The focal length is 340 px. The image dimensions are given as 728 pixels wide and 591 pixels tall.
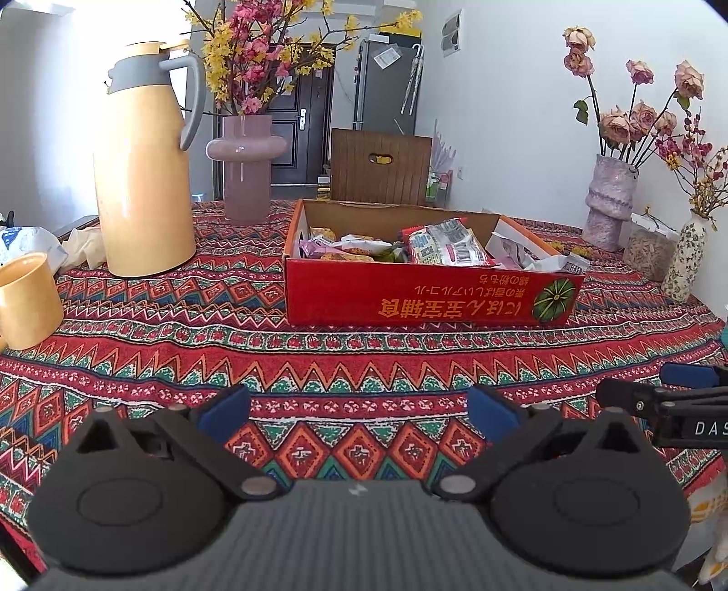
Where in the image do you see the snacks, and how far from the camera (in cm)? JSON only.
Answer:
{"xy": [448, 248], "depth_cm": 35.8}

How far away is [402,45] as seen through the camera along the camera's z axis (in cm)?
245.3

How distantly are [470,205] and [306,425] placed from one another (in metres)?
1.85

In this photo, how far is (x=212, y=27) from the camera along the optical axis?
0.31 m

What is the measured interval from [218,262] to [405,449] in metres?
0.35

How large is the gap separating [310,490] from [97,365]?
282 mm

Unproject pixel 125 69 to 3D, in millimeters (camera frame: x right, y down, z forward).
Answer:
(-282, -283, 262)

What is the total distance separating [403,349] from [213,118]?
3.49m

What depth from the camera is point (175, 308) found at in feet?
1.03

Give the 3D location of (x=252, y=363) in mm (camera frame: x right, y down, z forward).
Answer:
(-88, 49, 265)

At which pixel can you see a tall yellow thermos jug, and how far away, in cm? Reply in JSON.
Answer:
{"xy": [144, 159], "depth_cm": 31.8}

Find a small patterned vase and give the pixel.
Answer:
(685, 262)

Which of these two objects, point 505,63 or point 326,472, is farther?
point 505,63

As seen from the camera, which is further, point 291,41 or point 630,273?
point 630,273

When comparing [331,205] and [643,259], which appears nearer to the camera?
[331,205]

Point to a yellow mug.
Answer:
[27,300]

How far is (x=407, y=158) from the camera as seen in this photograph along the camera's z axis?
4.042ft

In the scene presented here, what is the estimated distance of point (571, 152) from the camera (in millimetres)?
963

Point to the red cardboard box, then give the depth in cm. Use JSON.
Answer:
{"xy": [428, 298], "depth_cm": 31.2}

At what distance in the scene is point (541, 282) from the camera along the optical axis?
316 mm

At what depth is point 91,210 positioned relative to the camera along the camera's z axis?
2190 mm

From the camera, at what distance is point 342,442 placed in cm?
20.5
